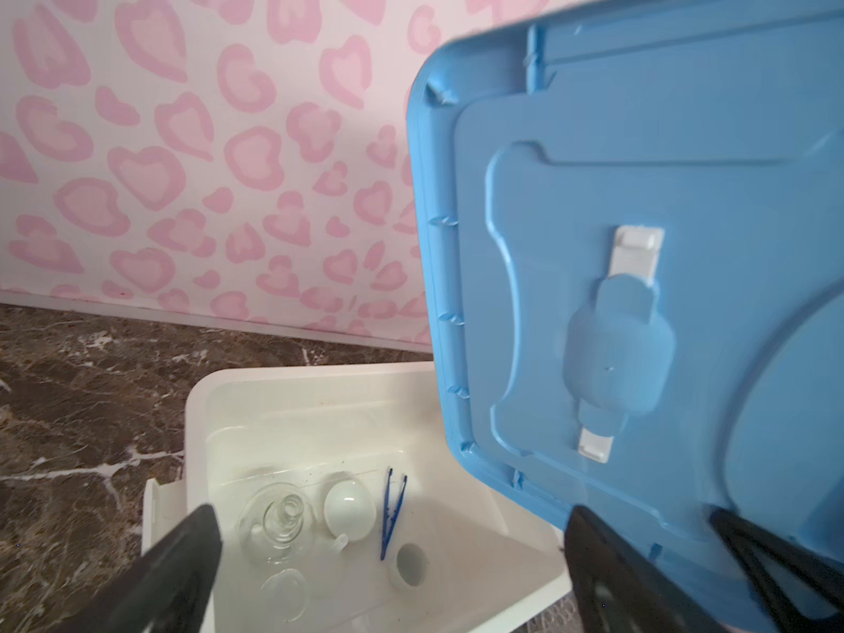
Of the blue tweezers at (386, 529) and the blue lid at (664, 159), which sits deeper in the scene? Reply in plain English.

I think the blue tweezers.

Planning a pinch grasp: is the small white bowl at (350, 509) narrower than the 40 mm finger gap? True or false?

False.

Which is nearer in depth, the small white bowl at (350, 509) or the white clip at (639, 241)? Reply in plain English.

That would be the white clip.

